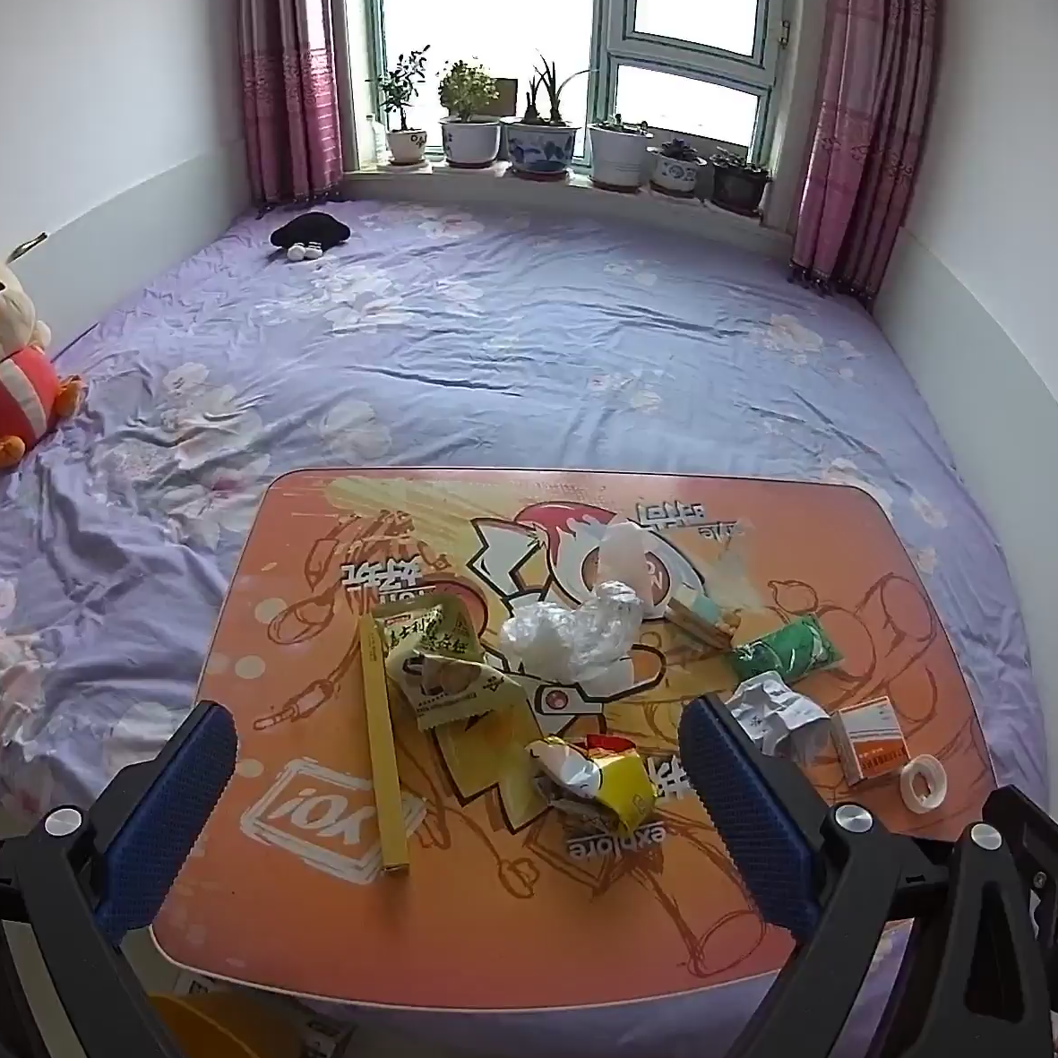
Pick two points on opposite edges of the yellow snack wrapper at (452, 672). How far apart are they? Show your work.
Actual size ≈ 7.6 cm
Edges: (429, 594), (466, 718)
Size in the image = √((466 - 429)² + (718 - 594)²) = 129 px
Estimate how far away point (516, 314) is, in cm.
112.6
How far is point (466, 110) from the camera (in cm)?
136.6
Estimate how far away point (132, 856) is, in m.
0.067
